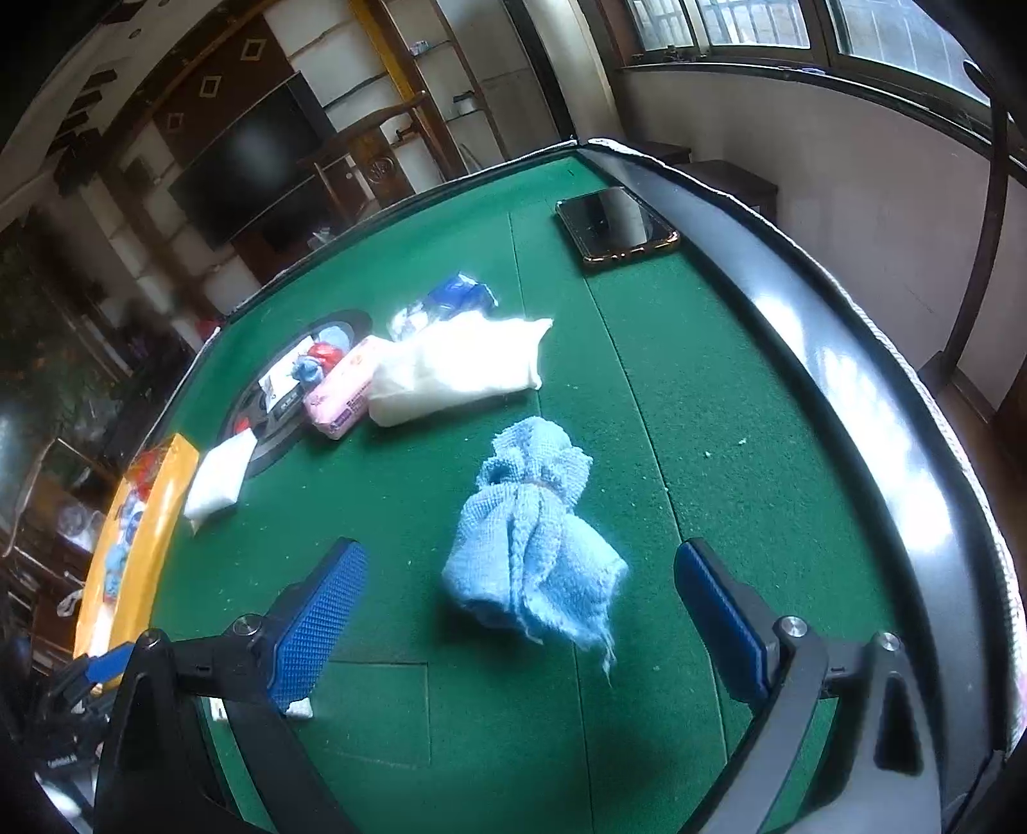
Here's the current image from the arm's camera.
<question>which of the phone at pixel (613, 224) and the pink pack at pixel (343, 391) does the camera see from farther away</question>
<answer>the phone</answer>
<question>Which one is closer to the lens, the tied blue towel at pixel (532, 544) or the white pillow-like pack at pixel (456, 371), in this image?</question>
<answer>the tied blue towel</answer>
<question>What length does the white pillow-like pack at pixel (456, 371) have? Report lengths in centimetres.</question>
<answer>10.6 centimetres</answer>
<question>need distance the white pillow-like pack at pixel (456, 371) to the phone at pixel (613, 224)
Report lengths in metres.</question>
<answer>0.204 metres</answer>
